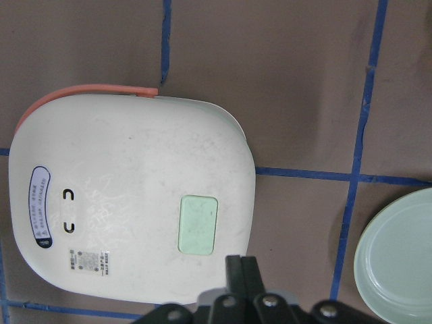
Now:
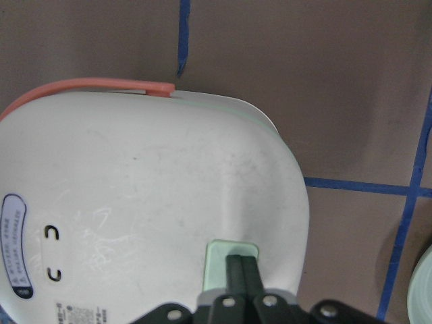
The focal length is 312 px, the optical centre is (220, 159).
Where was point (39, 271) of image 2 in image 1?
[57, 224]
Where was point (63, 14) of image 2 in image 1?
[65, 34]
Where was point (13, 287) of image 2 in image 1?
[36, 239]
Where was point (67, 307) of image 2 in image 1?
[78, 253]
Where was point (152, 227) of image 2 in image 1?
[142, 187]
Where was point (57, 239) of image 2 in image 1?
[72, 200]
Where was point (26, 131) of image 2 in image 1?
[51, 120]
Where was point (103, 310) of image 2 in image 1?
[106, 253]
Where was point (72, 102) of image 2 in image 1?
[84, 100]
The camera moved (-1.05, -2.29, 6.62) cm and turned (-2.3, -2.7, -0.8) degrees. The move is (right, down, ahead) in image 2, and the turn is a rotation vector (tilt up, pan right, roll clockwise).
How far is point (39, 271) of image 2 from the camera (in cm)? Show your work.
Same point in image 1: (57, 224)
Lens distortion: small
With the camera's turn undone = (57, 224) rotated by (2.3, 2.7, 0.8) degrees = (76, 208)
Parallax in y = 208 - 271 = -63 px
Pixels from centre = 208 - 159 = 49 px
Depth = (focal length * move down - pixels from centre * move ahead) / parallax = (312 * (-2.29) - 49 * 6.62) / (-63) = (-714.48 - 324.38) / (-63) = -1038.86 / (-63) = 16.5 cm
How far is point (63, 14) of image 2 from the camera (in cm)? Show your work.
Same point in image 1: (65, 34)
Lens distortion: small
With the camera's turn undone = (65, 34) rotated by (2.3, 2.7, 0.8) degrees = (82, 20)
Parallax in x = 82 - 63 = 19 px
Pixels from centre = 82 - 220 = -138 px
Depth = (focal length * move right - pixels from centre * move ahead) / parallax = (312 * (-1.05) - (-138) * 6.62) / 19 = (-327.6 - (-913.56)) / 19 = 585.96 / 19 = 30.8 cm
